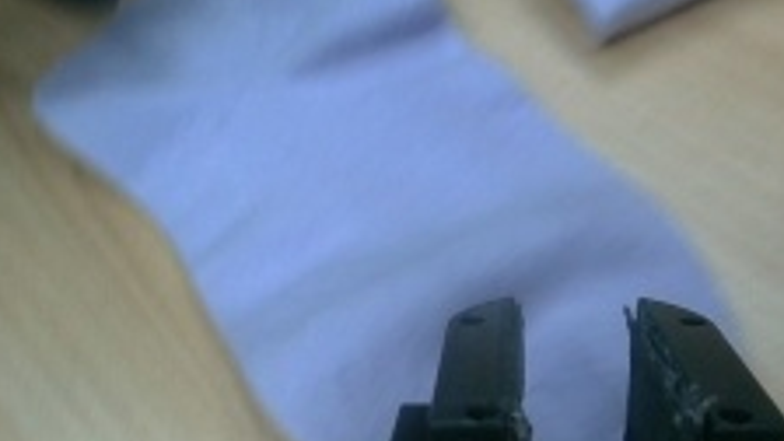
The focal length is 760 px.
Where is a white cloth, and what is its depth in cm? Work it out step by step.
Location: (369, 194)
Endpoints: (247, 380), (545, 116)
Apparent size = sqrt((545 - 247)^2 + (380 - 116)^2) = 398 px
Real size ≈ 8.4 cm
Distance = focal length * real size / apparent size = 760 * 8.4 / 398 = 16.0 cm
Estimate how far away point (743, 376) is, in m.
0.081
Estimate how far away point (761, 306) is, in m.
0.143
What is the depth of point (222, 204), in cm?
16.7
